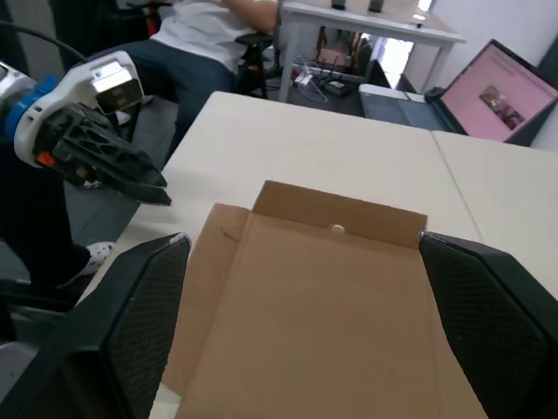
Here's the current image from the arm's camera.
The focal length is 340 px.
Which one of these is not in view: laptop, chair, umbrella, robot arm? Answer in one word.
Umbrella
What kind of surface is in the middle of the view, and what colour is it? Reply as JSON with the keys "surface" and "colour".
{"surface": "table", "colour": "white"}
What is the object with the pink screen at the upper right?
It is an open laptop.
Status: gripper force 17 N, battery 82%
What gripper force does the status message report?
The reported gripper force is 17 N.
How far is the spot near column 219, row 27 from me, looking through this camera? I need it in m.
1.298 m
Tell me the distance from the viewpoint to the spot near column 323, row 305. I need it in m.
0.296 m
